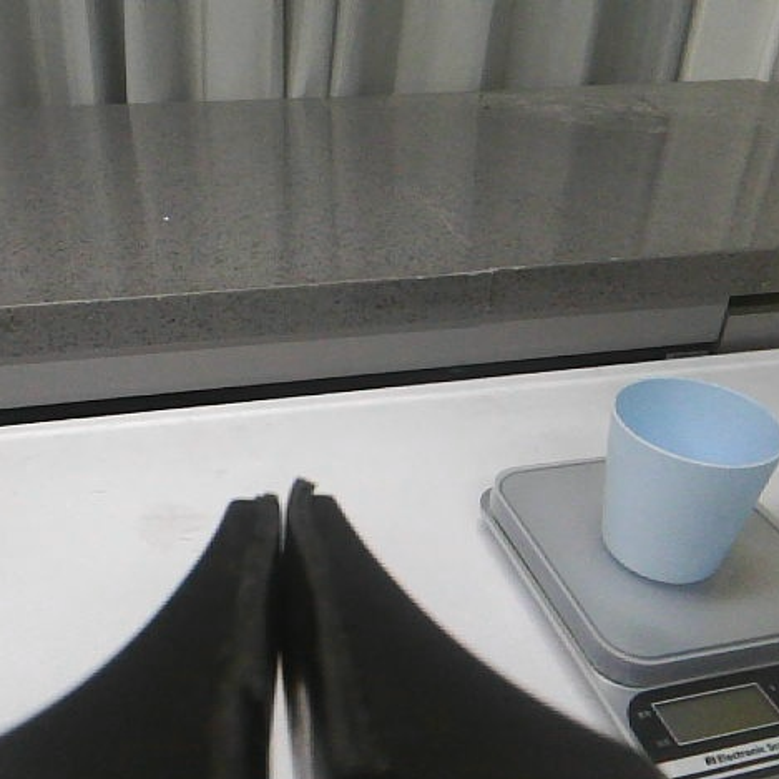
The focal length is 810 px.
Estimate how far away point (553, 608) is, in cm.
41.1
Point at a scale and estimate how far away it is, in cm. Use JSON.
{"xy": [698, 668], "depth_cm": 37.2}
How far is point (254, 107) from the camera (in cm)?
110.4
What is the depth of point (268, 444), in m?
0.577
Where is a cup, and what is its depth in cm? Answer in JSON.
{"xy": [708, 490], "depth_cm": 36.4}
